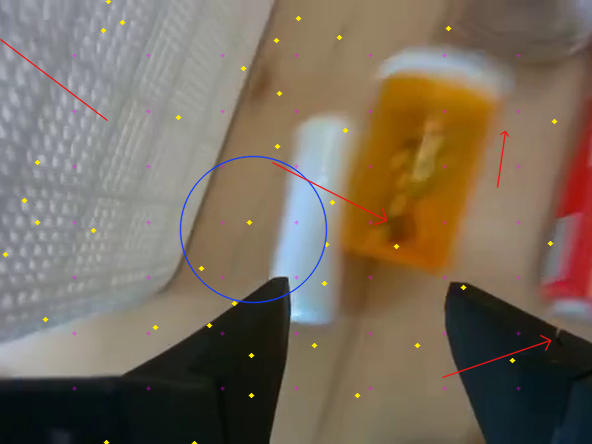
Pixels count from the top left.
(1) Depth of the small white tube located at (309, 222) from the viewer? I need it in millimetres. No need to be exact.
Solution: 157
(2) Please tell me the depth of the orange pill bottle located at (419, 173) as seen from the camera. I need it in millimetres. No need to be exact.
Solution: 158
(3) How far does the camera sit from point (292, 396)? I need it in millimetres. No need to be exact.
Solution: 177
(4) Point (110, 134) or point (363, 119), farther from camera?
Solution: point (363, 119)
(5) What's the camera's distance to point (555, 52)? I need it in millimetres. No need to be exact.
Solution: 146
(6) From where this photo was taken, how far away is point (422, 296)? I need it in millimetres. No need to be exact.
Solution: 166
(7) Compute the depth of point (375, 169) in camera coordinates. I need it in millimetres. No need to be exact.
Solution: 162
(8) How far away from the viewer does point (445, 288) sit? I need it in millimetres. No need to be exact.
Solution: 164
